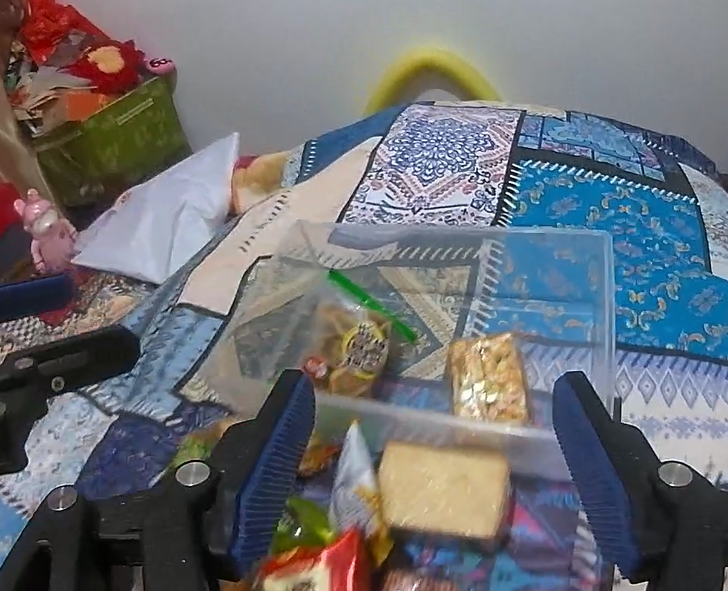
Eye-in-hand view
Distance of the small pink toy at column 50, row 226 from camera < 0.4 metres? (Y/N) -> N
How far from the small pink toy at column 50, row 226 is the pale square cake at column 445, row 487? -> 1.051 metres
What is the distance between the camera and the pale square cake at column 445, row 487? -> 0.243 metres
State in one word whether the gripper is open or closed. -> Open
Please estimate how far the white pillow at column 169, row 218 lies from the surface at column 658, row 333. -> 0.883 metres
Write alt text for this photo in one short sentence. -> A robot gripper reaches toward packaged snacks and a clear plastic bin on a colorful patchwork cover.
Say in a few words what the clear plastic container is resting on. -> a patterned patchwork bedspread
